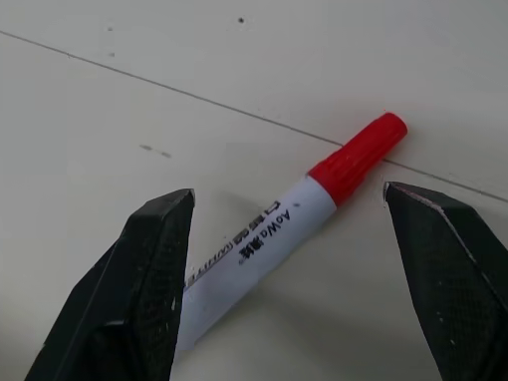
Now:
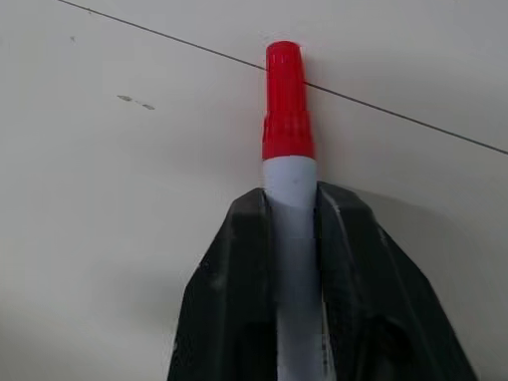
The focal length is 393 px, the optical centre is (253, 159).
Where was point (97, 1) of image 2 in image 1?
[121, 62]
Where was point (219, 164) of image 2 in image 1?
[227, 204]
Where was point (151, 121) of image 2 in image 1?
[168, 167]
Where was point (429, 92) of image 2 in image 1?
[414, 138]
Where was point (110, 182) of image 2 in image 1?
hidden
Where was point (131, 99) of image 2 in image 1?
[152, 148]
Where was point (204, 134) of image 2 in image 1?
[214, 178]
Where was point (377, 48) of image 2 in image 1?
[366, 100]
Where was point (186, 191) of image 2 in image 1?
[198, 230]
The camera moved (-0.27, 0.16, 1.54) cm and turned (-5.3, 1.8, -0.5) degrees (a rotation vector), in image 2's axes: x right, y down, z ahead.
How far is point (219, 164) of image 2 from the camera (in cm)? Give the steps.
Match in image 1: (227, 204)
Lens distortion: small
Without the rotation = (227, 204) rotated by (5.3, -1.8, 0.5) degrees = (215, 167)
Disparity in x = 215 - 219 = -4 px, too small to triangulate
Depth by eye ~ 11.4 cm
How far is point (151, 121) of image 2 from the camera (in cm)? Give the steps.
Match in image 1: (168, 167)
Lens distortion: small
Without the rotation = (168, 167) rotated by (5.3, -1.8, 0.5) degrees = (155, 130)
Disparity in y = 130 - 121 = 9 px, too small to triangulate
Depth by eye ~ 12.0 cm
